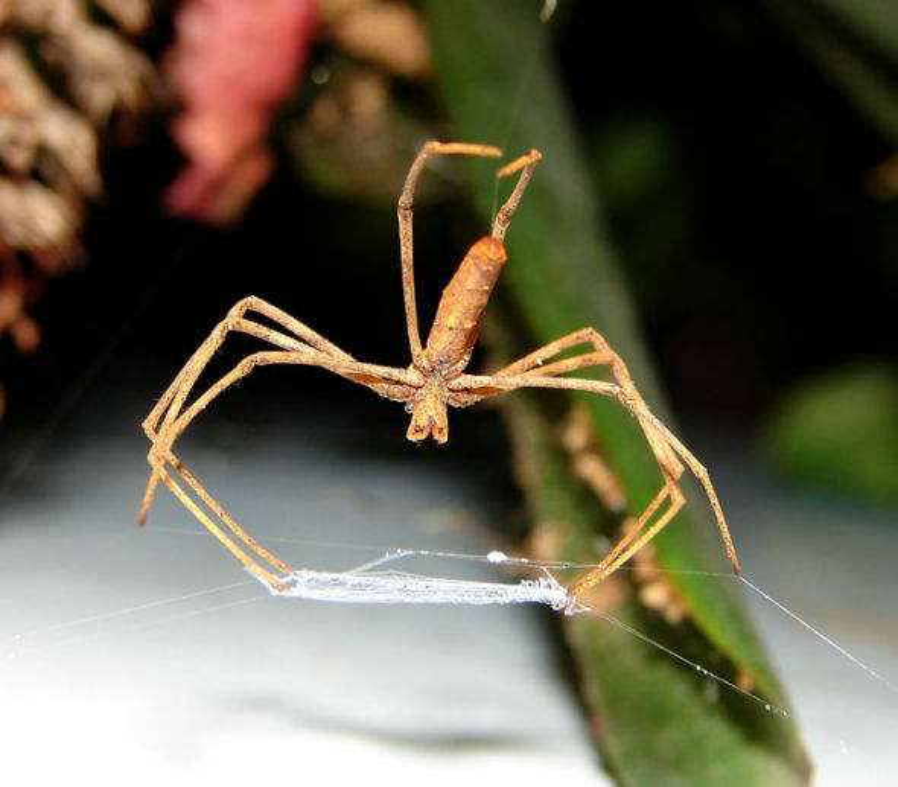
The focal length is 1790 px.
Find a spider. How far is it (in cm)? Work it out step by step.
Pixel: (420, 379)
Edge pixels: (165, 393), (630, 379)
Span in the image = sqrt((630 - 165)^2 + (393 - 379)^2) = 465 px
Physical span ≈ 4.0 cm
Distance from the camera = focal length * physical span / span in the image = 1790 * 4.0 / 465 = 15.4 cm
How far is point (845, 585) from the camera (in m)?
0.184
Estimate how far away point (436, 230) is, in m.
0.184
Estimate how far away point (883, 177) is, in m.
0.204
